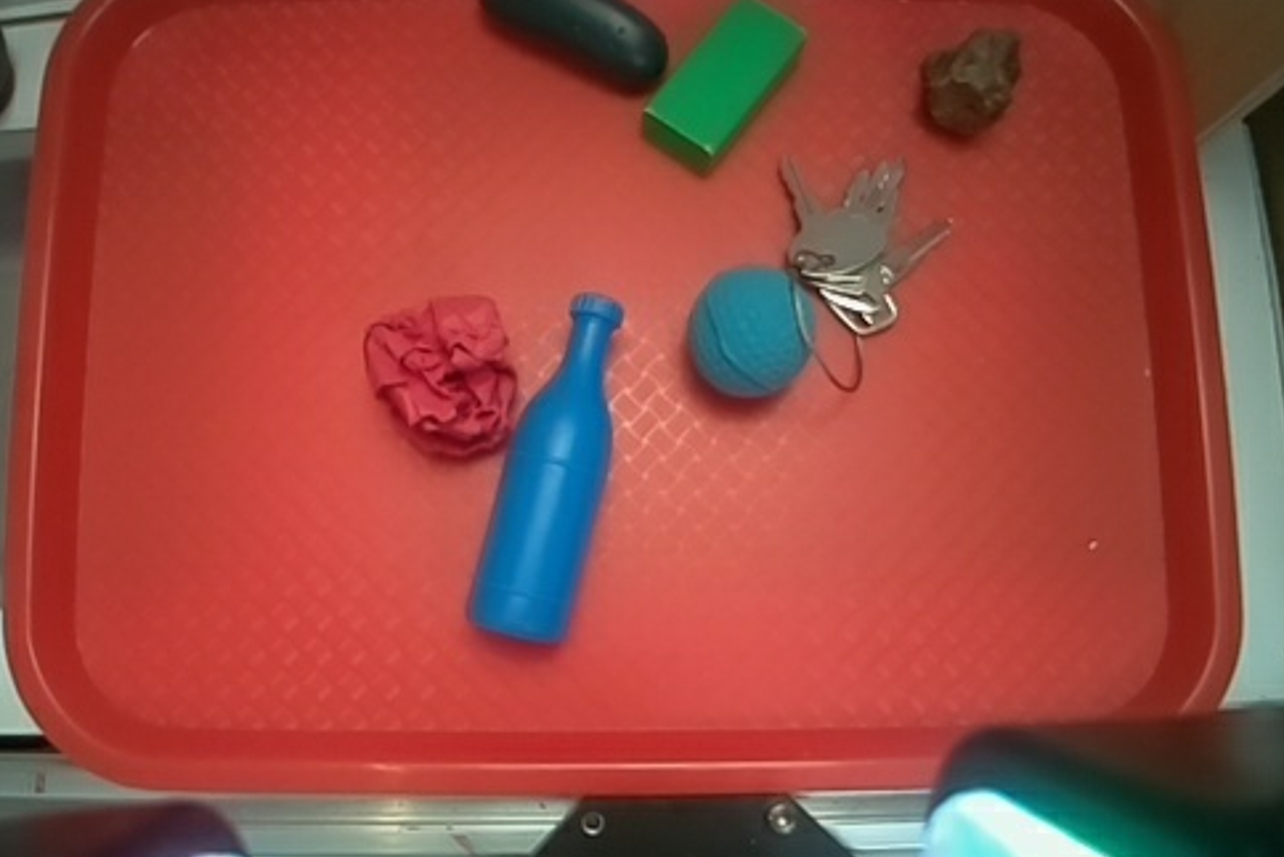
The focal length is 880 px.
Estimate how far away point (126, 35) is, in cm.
31.8
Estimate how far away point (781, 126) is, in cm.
32.0
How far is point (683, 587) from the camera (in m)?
0.302
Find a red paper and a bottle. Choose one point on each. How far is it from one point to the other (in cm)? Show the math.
Red paper: pixel (444, 375), depth ≈ 27.0 cm
Bottle: pixel (550, 476), depth ≈ 27.2 cm
Offset across the image ≈ 4.5 cm
Depth offset = 27.2 - 27.0 = 0.2 cm
Straight-line distance = √(offset across the image² + depth offset²) = √(4.5² + 0.2²) = 4.5 cm
